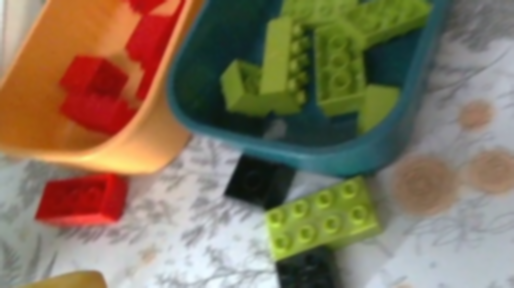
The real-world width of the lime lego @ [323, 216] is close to 0.03 m.
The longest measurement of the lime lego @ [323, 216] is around 0.07 m.
